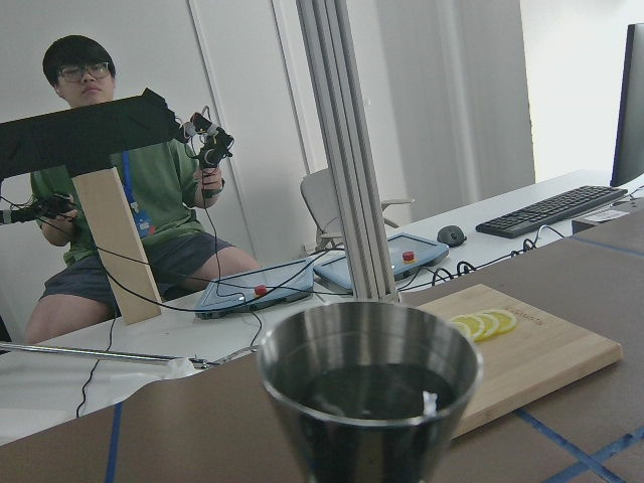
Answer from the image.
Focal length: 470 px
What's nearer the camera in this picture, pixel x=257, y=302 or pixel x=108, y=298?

pixel x=257, y=302

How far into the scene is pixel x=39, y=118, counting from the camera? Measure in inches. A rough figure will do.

41 inches

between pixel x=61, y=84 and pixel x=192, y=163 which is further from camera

pixel x=192, y=163

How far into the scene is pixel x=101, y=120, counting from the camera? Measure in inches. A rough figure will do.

43 inches

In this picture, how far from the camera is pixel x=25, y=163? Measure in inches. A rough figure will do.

42 inches

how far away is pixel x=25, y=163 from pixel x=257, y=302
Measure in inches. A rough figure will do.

24 inches

